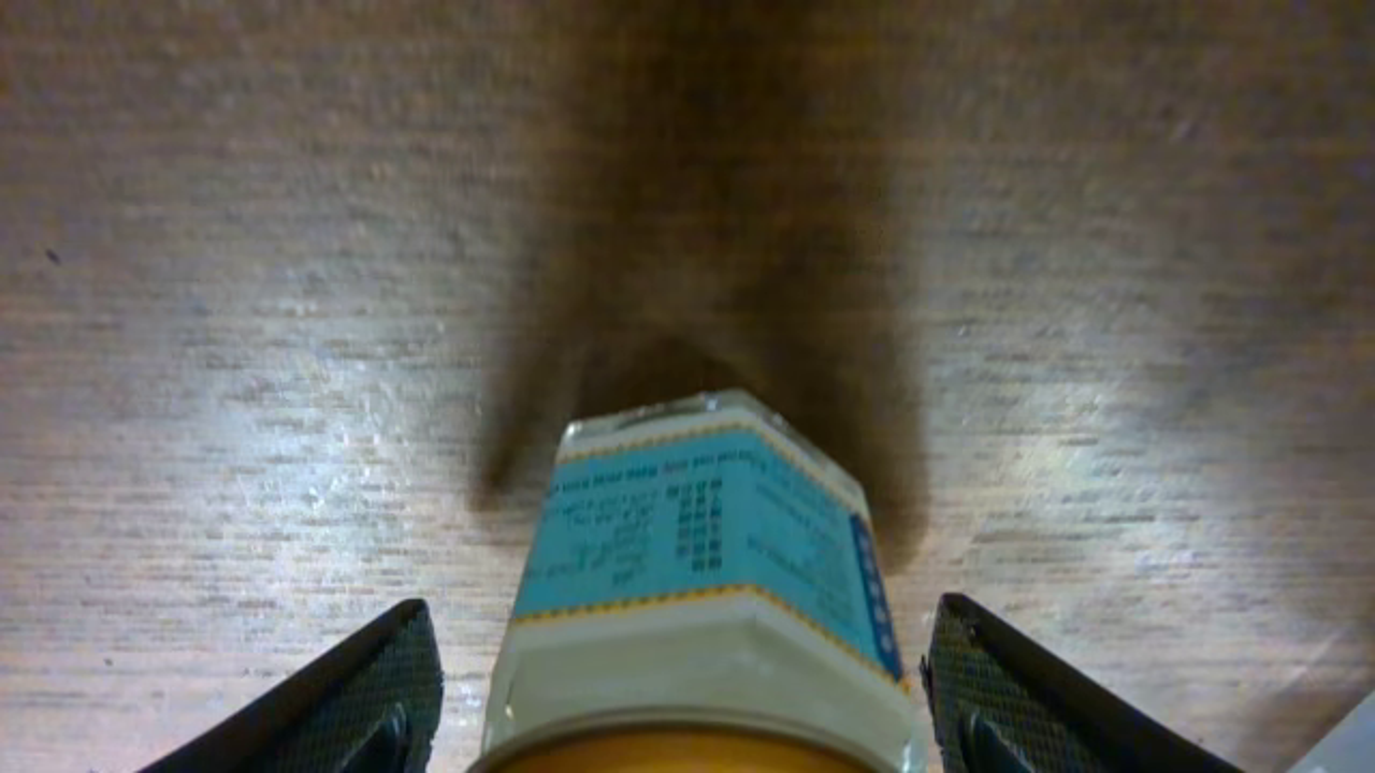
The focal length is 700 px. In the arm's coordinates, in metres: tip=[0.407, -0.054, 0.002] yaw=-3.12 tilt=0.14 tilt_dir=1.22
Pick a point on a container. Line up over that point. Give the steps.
Container: at (699, 655)
Where the gripper would land: (687, 566)
Gap right in the picture ≈ 0.003 m
Gap up in the picture ≈ 0.033 m (measured parallel to the ground, though from here the point appears below the landing spot)
Picture right, in the arm's axes = (cos(yaw), sin(yaw)) = (cos(-3.12), sin(-3.12)) = (-1.000, -0.022)
Picture up, in the arm's axes = (-sin(yaw), cos(yaw)) = (0.022, -1.000)
Move = gap right * picture right + gap up * picture up = 0.003 * (-1.000, -0.022) + 0.033 * (0.022, -1.000) = (-0.002, -0.033) m
New position = tip + move = (0.407, -0.054) + (-0.002, -0.033) = (0.405, -0.087) m
Distance to move = sqrt((-0.002)^2 + (-0.033)^2) = 0.033 m
Lined up before the move (within 0.02 m)? 0.033 >= 0.02, so no
